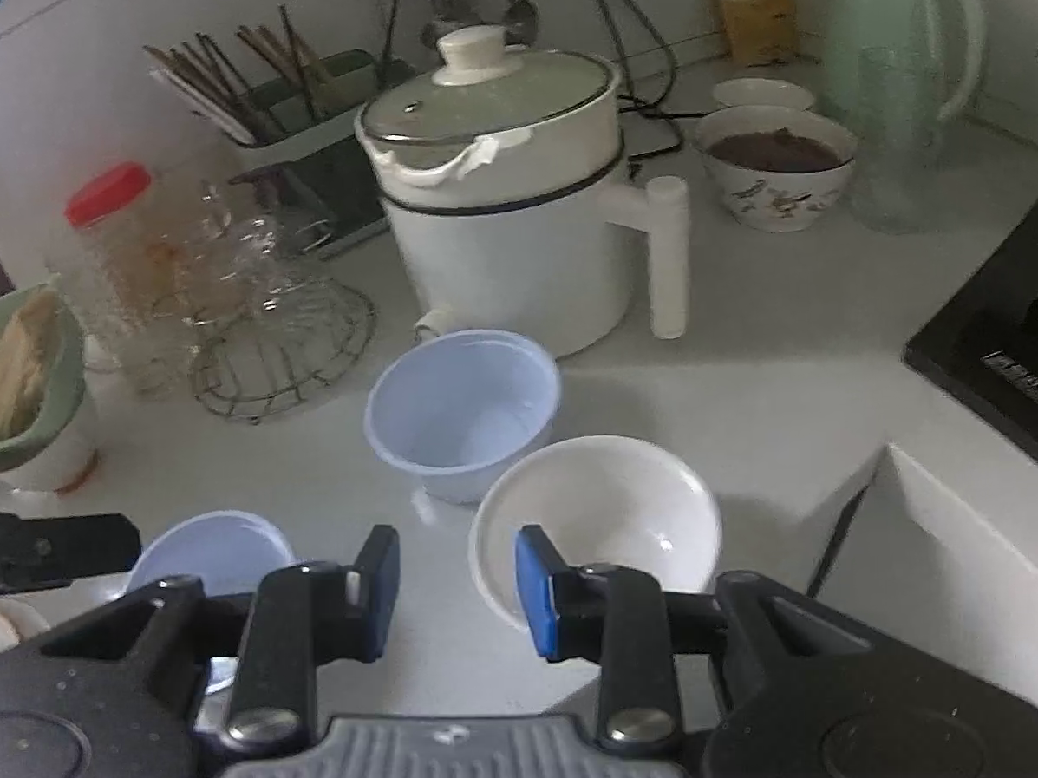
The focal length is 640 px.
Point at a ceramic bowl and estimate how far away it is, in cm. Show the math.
Location: (605, 519)
Endpoints: (467, 557), (713, 495)
Size in the image = √((713 - 467)² + (557 - 495)²) = 254 px
Actual size ≈ 12.3 cm
Depth = focal length · actual size / size in the image = 640 · 12.3 / 254 = 31.0 cm
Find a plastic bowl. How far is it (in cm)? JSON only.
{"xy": [462, 405], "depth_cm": 43.3}
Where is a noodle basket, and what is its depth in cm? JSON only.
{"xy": [20, 379], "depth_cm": 39.6}
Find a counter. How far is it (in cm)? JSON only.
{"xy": [748, 405], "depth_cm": 38.4}
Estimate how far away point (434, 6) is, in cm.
58.1
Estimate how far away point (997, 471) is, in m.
0.292
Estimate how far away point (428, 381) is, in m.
0.424
